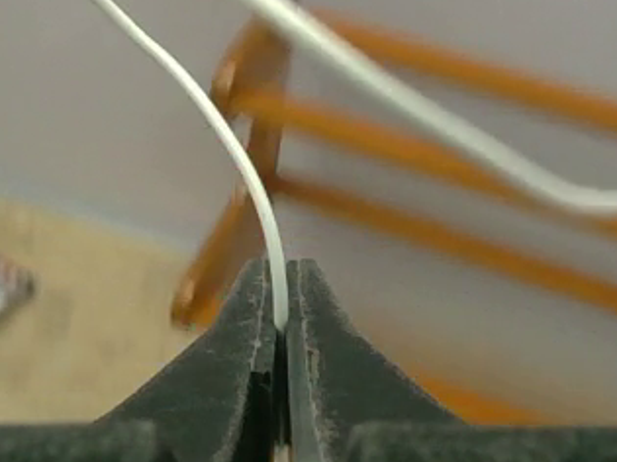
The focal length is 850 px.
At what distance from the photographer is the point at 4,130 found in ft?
2.38

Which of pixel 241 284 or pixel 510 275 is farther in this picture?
pixel 510 275

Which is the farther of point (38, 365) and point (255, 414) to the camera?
point (38, 365)

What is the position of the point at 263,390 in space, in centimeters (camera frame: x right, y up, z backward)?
(-0.5, -1.7, -9.2)

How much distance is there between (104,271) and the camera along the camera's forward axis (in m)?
0.73

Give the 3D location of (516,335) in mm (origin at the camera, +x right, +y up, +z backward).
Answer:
(156, -78, -649)

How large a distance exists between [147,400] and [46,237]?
69.6cm

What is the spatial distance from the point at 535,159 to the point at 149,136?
30.8 cm

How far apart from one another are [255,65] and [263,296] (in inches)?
14.25

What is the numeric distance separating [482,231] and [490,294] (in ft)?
0.19

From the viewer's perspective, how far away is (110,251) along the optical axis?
2.450ft

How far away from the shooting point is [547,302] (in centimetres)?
61.1

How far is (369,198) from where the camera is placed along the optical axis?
0.60 metres

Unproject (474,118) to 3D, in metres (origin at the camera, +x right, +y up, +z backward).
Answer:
(0.101, 0.069, -0.518)

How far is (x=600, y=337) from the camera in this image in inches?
24.39

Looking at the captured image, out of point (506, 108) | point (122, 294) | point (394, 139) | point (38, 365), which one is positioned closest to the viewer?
point (394, 139)

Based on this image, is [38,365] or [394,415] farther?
[38,365]

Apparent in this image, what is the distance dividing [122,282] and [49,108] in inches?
6.22

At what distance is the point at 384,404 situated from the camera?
8.4 cm

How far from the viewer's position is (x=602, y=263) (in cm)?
57.7

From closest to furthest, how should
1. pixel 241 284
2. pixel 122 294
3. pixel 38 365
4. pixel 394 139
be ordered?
pixel 241 284 < pixel 394 139 < pixel 38 365 < pixel 122 294

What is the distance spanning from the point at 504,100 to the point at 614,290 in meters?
0.16

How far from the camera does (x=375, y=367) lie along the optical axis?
0.312 ft
